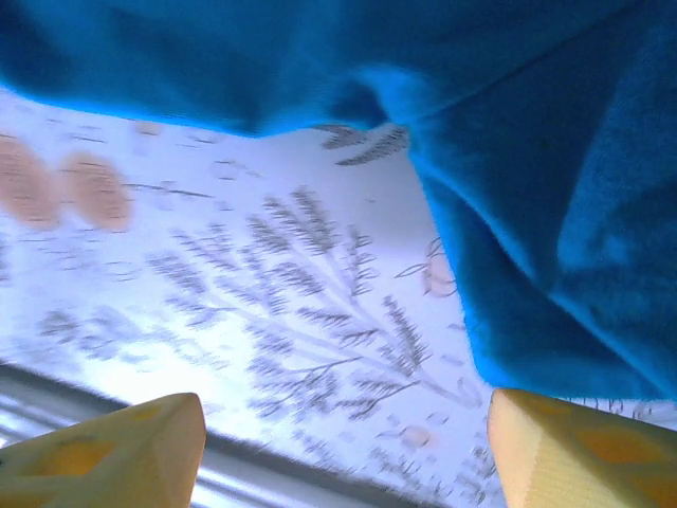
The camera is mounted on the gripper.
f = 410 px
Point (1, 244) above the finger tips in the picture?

yes

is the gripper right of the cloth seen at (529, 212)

no

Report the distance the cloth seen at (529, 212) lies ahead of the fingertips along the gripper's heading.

roughly 1.7 centimetres

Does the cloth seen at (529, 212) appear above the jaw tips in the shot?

yes

